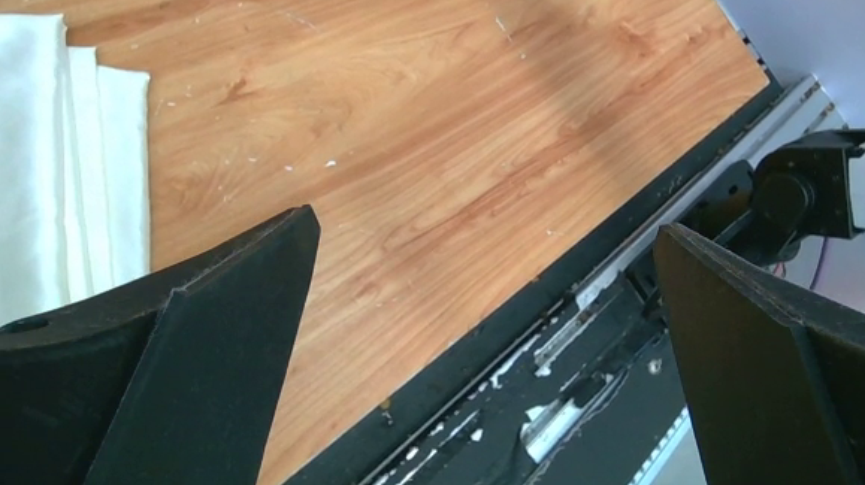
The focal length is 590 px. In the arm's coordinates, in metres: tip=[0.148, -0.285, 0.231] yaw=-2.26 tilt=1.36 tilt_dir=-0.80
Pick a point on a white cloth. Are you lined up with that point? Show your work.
White cloth: at (75, 167)
Spot straight below the gripper: (303, 341)
Offset right in the picture ≈ -0.127 m
Offset up in the picture ≈ 0.069 m
Picture right, in the arm's axes = (cos(yaw), sin(yaw)) = (cos(-2.26), sin(-2.26)) = (-0.636, -0.772)
Picture up, in the arm's axes = (-sin(yaw), cos(yaw)) = (0.772, -0.636)
Move = offset right × picture right + offset up × picture up = -0.127 × (-0.636, -0.772) + 0.069 × (0.772, -0.636) = (0.134, 0.054) m
New position = tip + move = (0.148, -0.285) + (0.134, 0.054) = (0.282, -0.231) m
Distance to move = √(0.134² + 0.054²) = 0.144 m
Lined up (within 0.02 m)? 0.144 ≥ 0.02, so no
